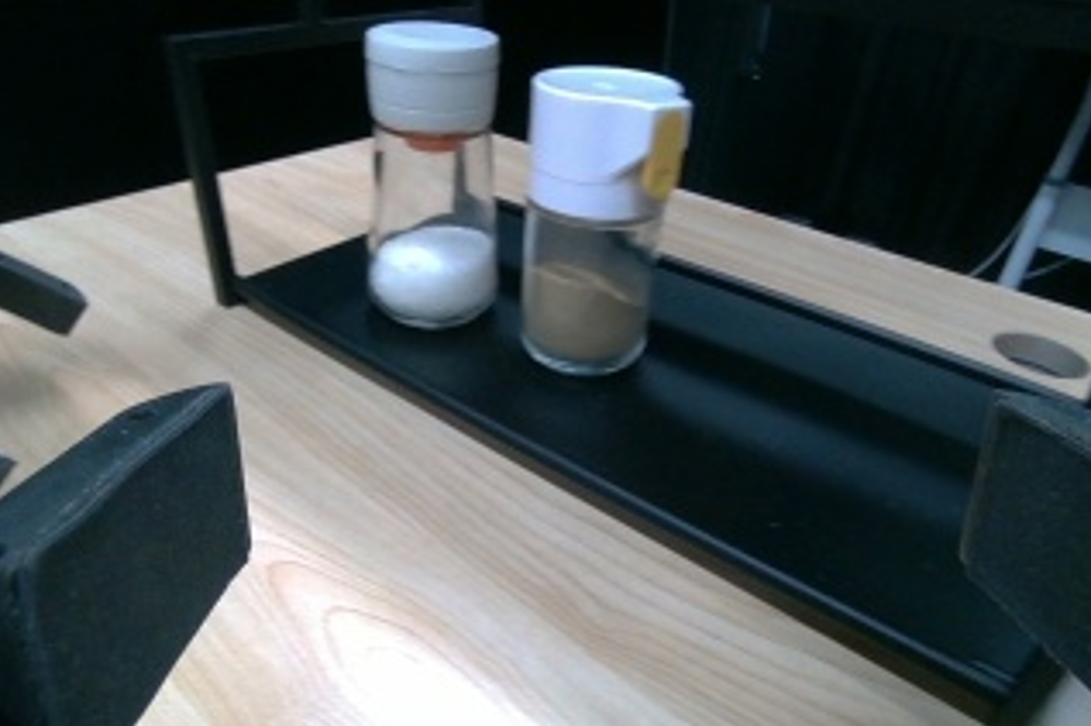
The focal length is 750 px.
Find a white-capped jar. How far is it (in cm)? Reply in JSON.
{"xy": [431, 60], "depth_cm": 30.4}
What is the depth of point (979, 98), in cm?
174.2
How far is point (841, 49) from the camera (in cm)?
186.4
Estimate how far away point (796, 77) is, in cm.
174.4
